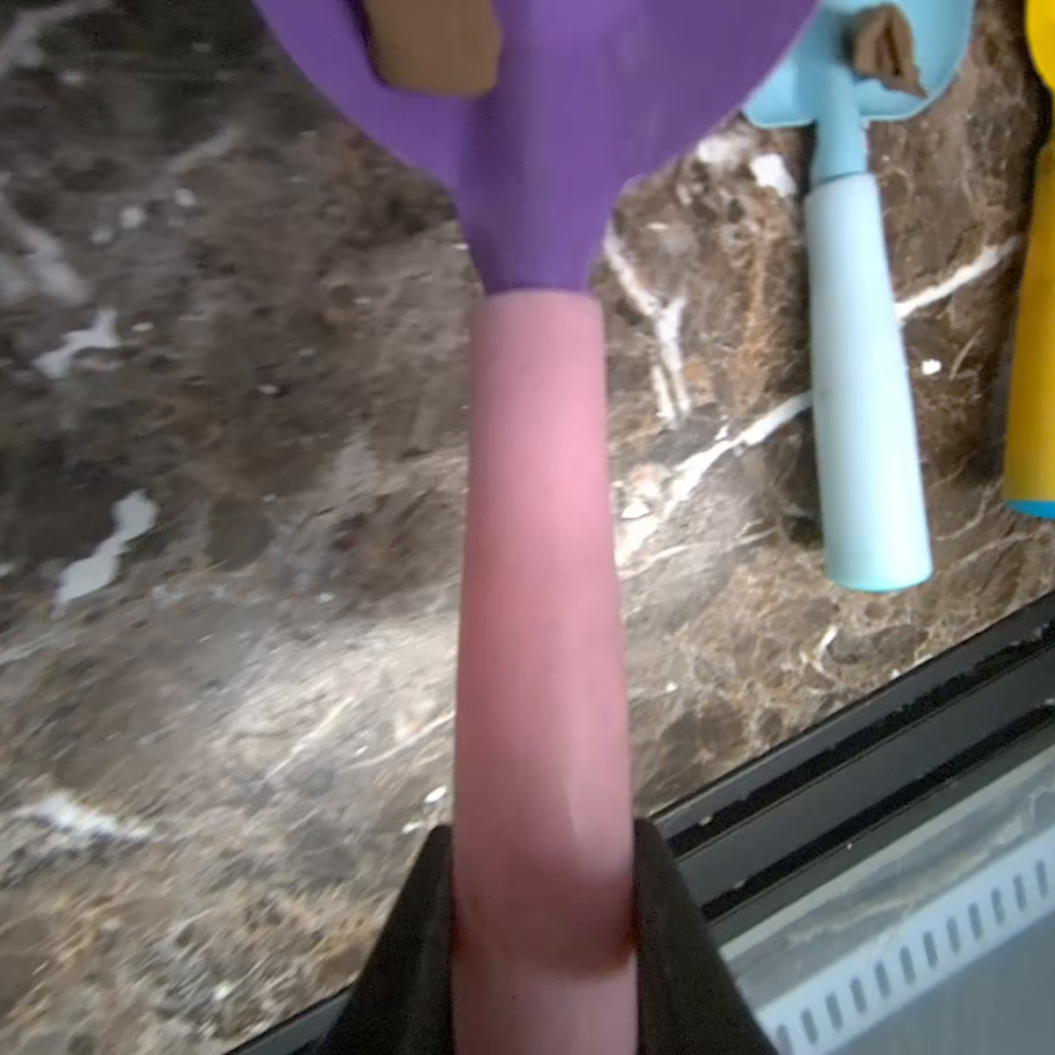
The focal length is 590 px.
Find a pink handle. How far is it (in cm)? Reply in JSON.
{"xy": [541, 833], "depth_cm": 6.8}
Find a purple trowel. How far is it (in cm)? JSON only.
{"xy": [547, 1001], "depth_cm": 6.4}
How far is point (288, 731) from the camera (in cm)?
15.9
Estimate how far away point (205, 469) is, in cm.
14.3
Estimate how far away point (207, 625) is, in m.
0.15
